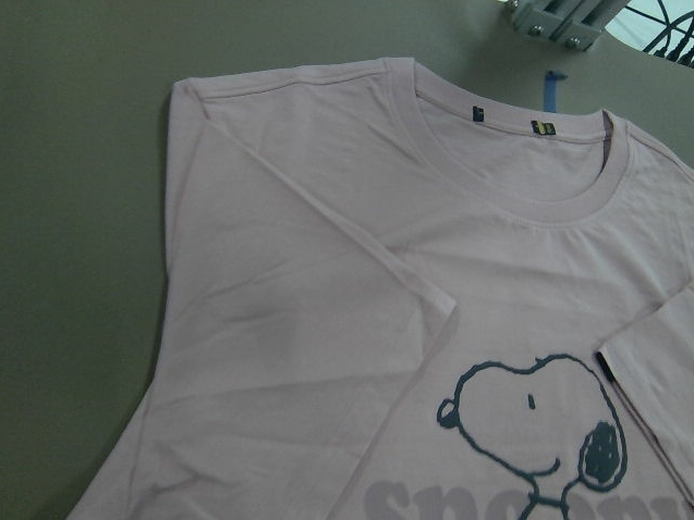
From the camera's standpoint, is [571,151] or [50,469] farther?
[571,151]

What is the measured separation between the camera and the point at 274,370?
0.850 ft

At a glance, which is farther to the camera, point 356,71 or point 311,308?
point 356,71

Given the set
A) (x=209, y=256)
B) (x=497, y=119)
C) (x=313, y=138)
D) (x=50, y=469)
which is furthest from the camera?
(x=497, y=119)

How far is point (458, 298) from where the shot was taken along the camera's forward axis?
302 millimetres

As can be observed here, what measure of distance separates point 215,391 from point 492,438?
0.499ft

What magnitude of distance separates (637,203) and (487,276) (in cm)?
14.6

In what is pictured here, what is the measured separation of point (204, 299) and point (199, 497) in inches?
3.70

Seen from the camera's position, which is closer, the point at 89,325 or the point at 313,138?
the point at 89,325

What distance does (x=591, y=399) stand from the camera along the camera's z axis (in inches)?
11.97

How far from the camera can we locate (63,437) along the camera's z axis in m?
0.226

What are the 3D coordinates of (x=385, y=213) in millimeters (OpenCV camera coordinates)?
(23, -28, 308)

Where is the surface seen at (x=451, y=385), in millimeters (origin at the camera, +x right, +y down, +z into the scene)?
(58, 70, 282)

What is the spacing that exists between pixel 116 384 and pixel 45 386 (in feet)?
0.098

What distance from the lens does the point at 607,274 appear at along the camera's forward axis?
33.8 centimetres

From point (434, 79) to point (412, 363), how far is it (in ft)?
0.650

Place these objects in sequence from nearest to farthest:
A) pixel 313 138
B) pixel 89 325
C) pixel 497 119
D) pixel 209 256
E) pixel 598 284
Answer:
pixel 89 325 < pixel 209 256 < pixel 313 138 < pixel 598 284 < pixel 497 119

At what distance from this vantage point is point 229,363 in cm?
25.4

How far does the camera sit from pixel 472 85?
361 mm

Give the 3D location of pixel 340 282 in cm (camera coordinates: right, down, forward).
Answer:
(-0.4, 1.3, 28.5)

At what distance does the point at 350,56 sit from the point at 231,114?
0.312 feet

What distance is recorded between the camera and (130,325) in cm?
24.9

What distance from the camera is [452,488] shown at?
26.4 centimetres
